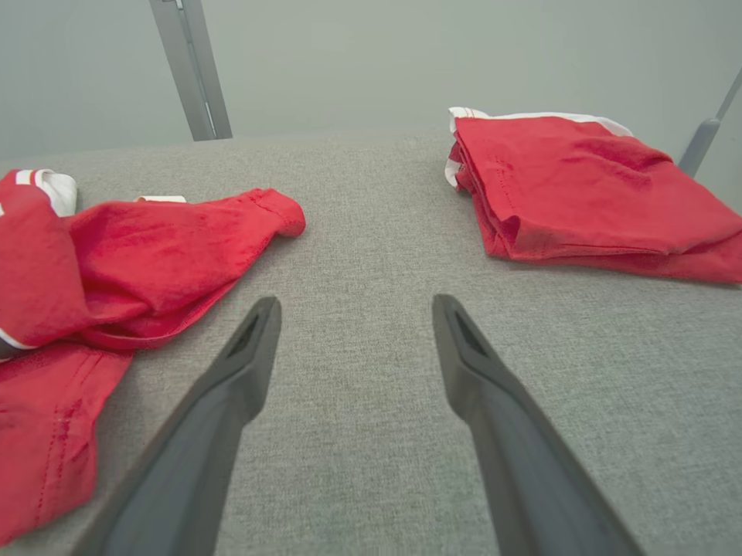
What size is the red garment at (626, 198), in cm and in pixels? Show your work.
Real size: about 17.2 cm
Edges: (457, 180), (729, 209)
Apparent size = sqrt((729 - 457)^2 + (209 - 180)^2) = 274 px
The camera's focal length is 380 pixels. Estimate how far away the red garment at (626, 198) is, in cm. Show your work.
Distance from the camera = focal length * real size / apparent size = 380 * 17.2 / 274 = 23.9 cm
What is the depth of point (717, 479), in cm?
14.8
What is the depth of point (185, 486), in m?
0.062
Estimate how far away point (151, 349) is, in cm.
19.3
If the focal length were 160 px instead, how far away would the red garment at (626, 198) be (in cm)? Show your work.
Distance from the camera = focal length * real size / apparent size = 160 * 17.2 / 274 = 10.0 cm
